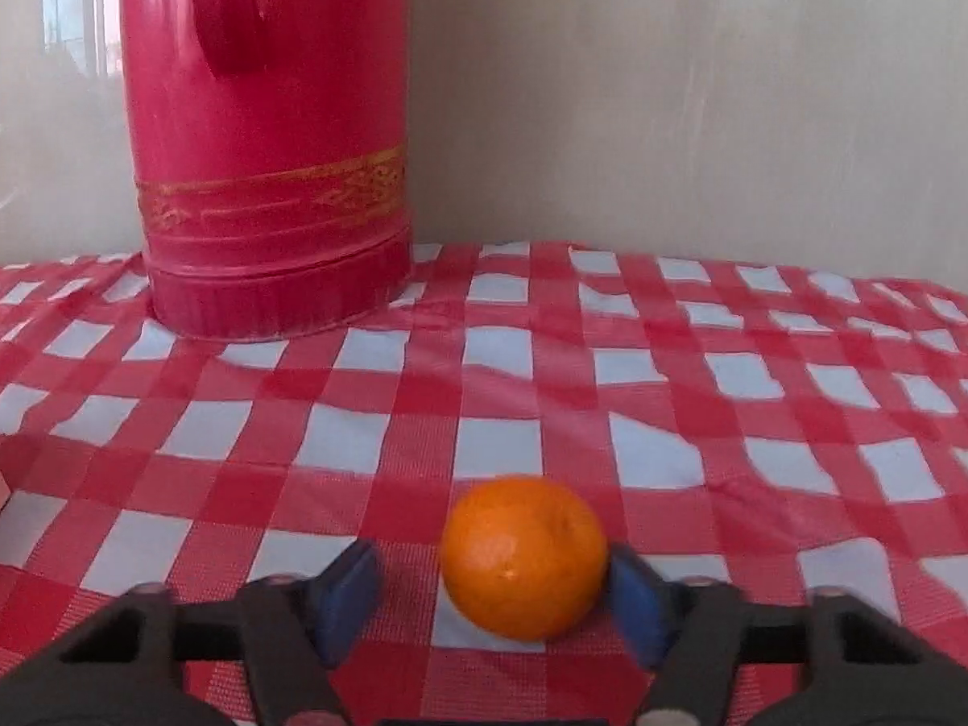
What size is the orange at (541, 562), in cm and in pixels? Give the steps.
Real size ≈ 3.9 cm
Opposite edges: (444, 534), (603, 581)
Apparent size = √((603 − 444)² + (581 − 534)²) = 166 px
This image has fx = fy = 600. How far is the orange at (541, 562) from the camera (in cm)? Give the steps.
Depth = focal length × real size / apparent size = 600 × 3.9 / 166 = 14.1 cm
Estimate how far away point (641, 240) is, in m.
0.383
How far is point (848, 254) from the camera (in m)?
0.378
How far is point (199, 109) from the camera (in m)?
0.203
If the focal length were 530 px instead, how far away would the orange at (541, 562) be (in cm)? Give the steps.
Depth = focal length × real size / apparent size = 530 × 3.9 / 166 = 12.5 cm
